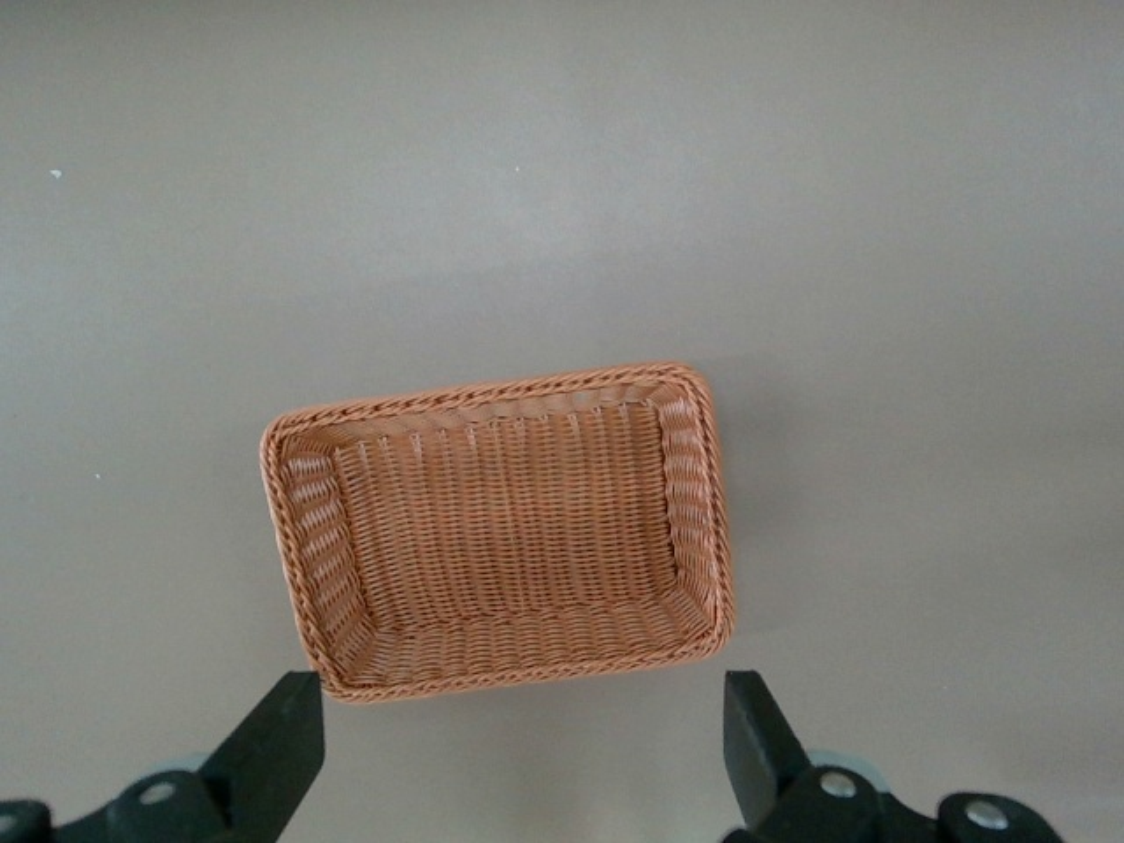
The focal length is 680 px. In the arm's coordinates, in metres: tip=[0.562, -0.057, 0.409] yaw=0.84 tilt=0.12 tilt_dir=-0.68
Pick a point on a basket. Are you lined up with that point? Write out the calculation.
Basket: pixel (517, 531)
Where the gripper would land: (551, 405)
Offset right in the image ≈ -0.032 m
Offset up in the image ≈ -0.109 m
Image right, in the arm's axes = (cos(yaw), sin(yaw)) = (cos(0.84), sin(0.84)) = (0.667, 0.745)
Image up, in the arm's axes = (-sin(yaw), cos(yaw)) = (-0.745, 0.667)
Move = offset right × image right + offset up × image up = -0.032 × (0.667, 0.745) + (-0.109) × (-0.745, 0.667) = (0.060, -0.097) m
New position = tip + move = (0.562, -0.057) + (0.060, -0.097) = (0.622, -0.154) m
Length of the move = √(0.060² + (-0.097)²) = 0.114 m
Lined up (within 0.02 m)? 0.114 ≥ 0.02, so no
